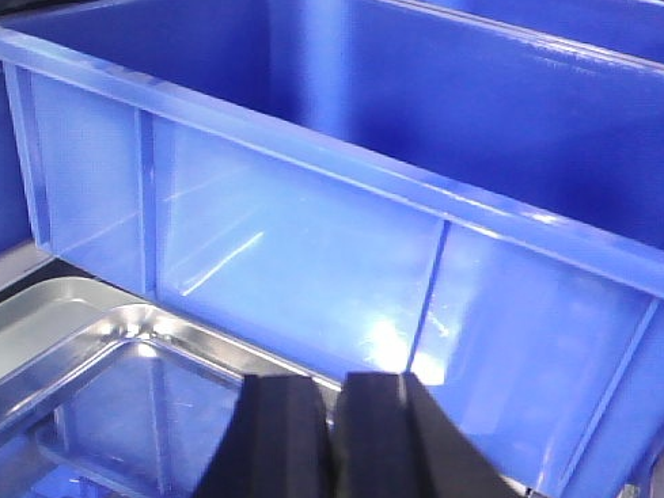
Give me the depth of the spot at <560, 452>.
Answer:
36.7 cm
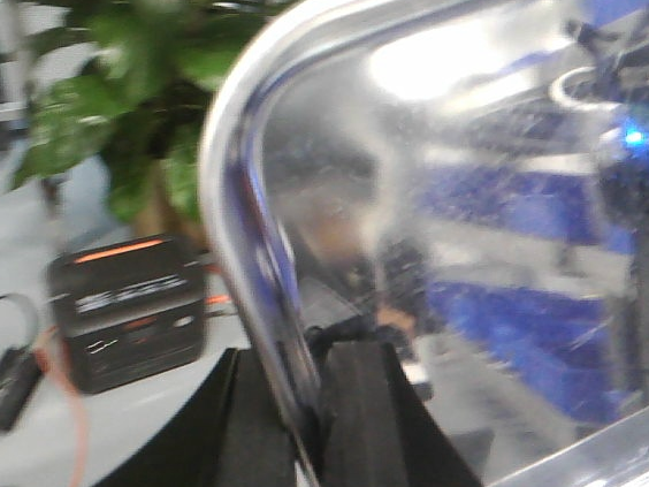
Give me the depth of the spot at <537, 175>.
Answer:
15.0 cm
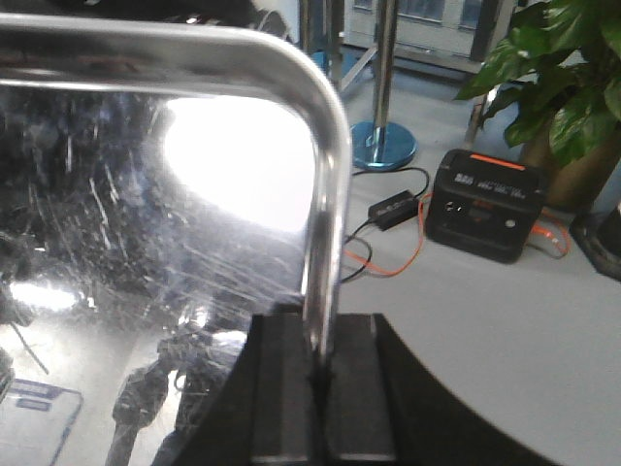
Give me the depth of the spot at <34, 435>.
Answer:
19.5 cm
